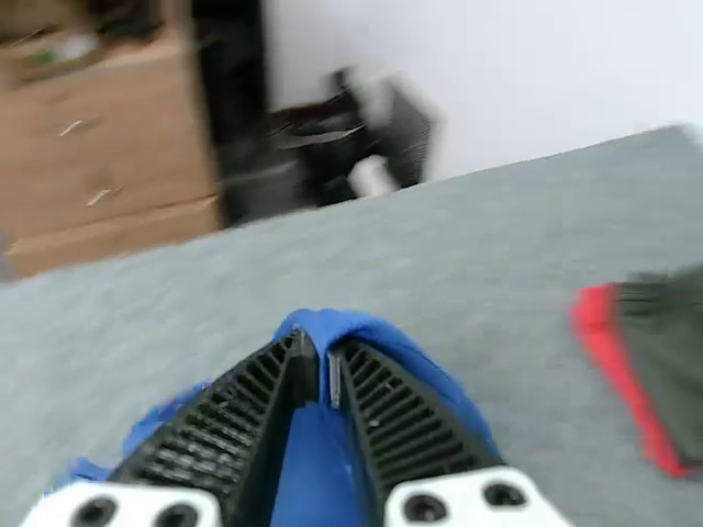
Need to know if pixel (x=115, y=160) is further from the camera than pixel (x=590, y=348). Yes
Which is nearer to the camera, would you say: pixel (x=215, y=486) or pixel (x=680, y=93)? pixel (x=215, y=486)
I'd like to know the distance between pixel (x=53, y=502) and pixel (x=344, y=282). I need it in meters. No need to be exact. Leave out the unit. 0.50
Compute the depth of pixel (x=344, y=282) in camera coordinates. I need it in meters. No need to be exact. Leave out the unit. 0.57
Work out whether pixel (x=53, y=502) or pixel (x=30, y=130) is the more distant one. pixel (x=30, y=130)
Distance of pixel (x=590, y=348) relative to pixel (x=215, y=486) (meters)? No need to be exact. Leave out the unit. 0.47
how far between pixel (x=680, y=93) and pixel (x=115, y=160)
I need it in meters. No need to be exact. Leave out the unit. 1.26
